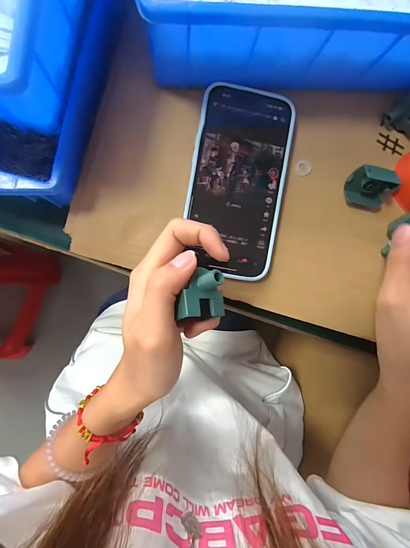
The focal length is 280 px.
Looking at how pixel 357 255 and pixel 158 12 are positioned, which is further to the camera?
pixel 357 255

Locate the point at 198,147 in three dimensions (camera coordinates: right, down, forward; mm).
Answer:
(-5, -99, 218)

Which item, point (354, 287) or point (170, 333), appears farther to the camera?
point (354, 287)

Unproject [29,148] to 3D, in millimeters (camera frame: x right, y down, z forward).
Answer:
(-138, -98, 218)

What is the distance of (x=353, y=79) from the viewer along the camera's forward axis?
216mm

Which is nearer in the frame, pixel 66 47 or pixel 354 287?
pixel 66 47

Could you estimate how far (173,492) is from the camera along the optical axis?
0.21 metres

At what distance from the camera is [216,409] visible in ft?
1.00

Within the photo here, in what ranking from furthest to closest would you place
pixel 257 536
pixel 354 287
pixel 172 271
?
pixel 354 287
pixel 257 536
pixel 172 271

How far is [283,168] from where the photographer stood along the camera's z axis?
0.737 ft

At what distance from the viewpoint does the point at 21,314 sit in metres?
0.79

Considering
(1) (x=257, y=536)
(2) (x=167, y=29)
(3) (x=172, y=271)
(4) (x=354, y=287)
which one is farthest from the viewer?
(4) (x=354, y=287)

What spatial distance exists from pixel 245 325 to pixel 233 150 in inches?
9.88

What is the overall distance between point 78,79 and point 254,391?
1.285ft

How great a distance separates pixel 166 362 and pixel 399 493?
0.840 ft

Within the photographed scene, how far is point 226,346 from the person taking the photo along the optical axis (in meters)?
0.39

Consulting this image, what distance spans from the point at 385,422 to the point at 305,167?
0.716 feet

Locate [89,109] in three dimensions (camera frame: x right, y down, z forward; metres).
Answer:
(-0.090, -0.127, 0.216)

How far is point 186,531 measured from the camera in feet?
0.63

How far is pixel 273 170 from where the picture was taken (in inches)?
8.84

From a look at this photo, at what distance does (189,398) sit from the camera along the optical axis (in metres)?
0.33

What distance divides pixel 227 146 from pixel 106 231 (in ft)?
0.38

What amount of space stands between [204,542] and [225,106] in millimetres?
317
